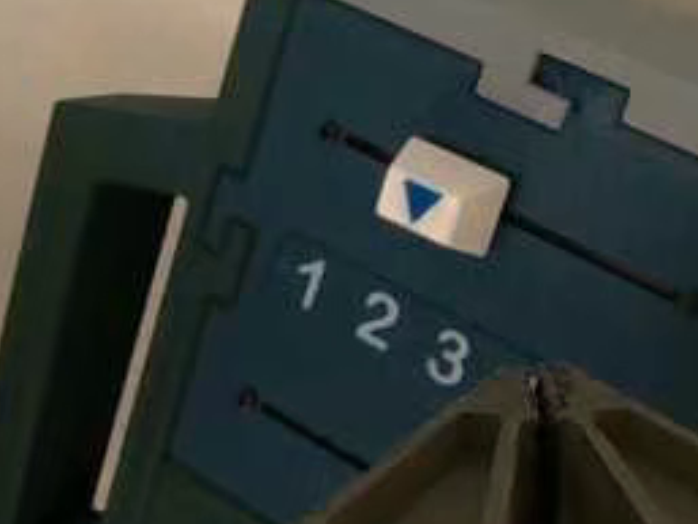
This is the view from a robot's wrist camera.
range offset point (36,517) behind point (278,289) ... 56 millimeters
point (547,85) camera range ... 183 millimeters
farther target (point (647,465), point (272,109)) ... point (272,109)
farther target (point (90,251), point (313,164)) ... point (90,251)
